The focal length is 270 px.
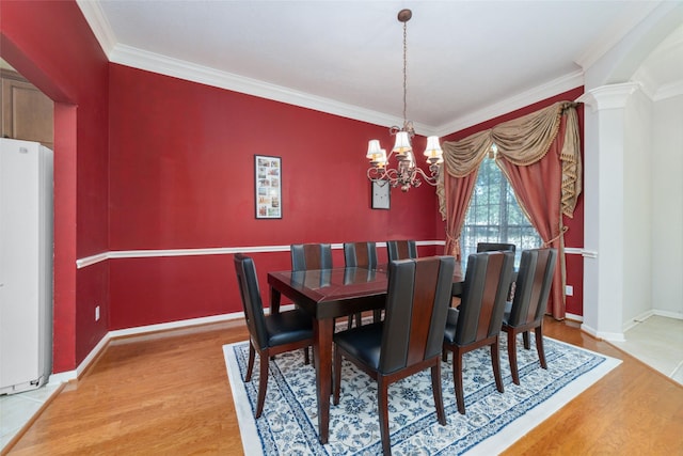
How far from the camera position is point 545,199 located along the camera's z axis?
3.38 meters

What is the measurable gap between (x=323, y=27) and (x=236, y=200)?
6.60 feet

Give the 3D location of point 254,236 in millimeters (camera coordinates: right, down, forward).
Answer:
(-1086, 107, 3393)

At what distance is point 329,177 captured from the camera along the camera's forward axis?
3912 mm

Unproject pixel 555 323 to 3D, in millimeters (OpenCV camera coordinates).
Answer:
(2504, 1112, 3182)

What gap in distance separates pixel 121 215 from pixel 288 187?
5.84 feet

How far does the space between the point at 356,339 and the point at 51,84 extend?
8.17 feet

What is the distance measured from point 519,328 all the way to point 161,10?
3.74 m

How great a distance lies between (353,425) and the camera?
5.05 ft

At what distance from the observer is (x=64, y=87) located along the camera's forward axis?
1827 millimetres

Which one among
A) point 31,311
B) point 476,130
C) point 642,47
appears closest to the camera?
point 31,311

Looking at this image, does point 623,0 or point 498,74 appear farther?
point 498,74

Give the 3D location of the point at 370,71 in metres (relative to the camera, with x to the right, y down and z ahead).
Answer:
(0.33, -1.79, 3.10)

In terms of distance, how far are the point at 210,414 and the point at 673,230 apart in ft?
17.2

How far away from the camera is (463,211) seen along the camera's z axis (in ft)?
14.5

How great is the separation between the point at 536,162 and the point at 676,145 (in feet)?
5.21

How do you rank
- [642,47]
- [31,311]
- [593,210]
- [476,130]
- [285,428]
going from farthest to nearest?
[476,130]
[593,210]
[642,47]
[31,311]
[285,428]

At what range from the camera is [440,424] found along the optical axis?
60.7 inches

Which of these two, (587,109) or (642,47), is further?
(587,109)

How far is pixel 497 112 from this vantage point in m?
3.98

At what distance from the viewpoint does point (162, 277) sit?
2.89 meters

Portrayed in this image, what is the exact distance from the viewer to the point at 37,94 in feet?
8.36

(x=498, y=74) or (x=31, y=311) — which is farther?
(x=498, y=74)
